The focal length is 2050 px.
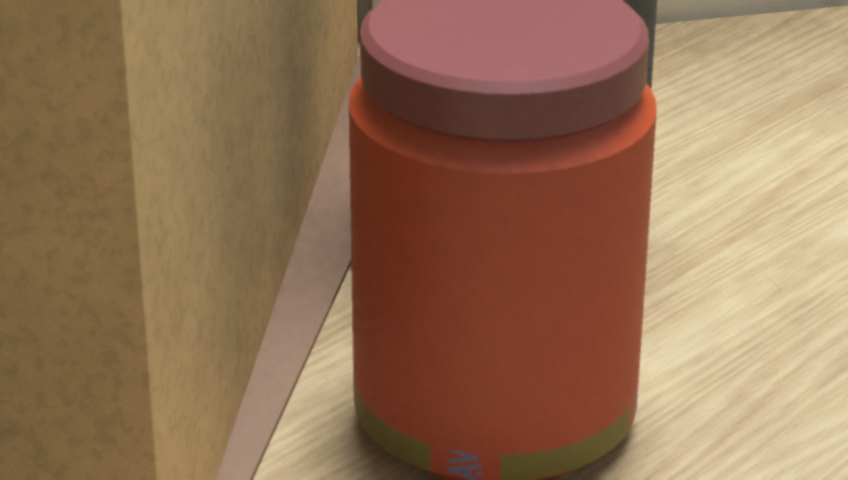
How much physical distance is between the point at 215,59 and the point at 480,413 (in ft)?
0.341

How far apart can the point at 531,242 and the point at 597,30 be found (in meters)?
0.052

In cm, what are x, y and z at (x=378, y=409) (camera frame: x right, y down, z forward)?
(-1.1, 4.2, 50.4)

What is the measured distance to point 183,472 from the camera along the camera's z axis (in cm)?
46.5

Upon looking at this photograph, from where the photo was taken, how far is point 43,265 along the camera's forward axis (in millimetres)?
414

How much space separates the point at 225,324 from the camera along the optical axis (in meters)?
0.504

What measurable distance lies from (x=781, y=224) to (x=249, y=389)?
0.179 meters

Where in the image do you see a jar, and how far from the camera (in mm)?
(499, 232), 462 mm

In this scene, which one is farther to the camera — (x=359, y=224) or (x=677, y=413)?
(x=677, y=413)

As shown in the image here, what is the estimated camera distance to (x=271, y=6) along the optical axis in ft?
1.775

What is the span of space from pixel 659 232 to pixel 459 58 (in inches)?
6.77

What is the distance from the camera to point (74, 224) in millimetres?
408

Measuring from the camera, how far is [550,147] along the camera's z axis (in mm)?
457

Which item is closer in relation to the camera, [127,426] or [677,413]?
[127,426]

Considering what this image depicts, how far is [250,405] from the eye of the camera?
531mm

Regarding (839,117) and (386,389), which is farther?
(839,117)

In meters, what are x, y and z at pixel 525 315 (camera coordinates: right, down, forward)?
(0.023, 0.017, 0.473)

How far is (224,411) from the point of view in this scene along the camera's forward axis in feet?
1.671
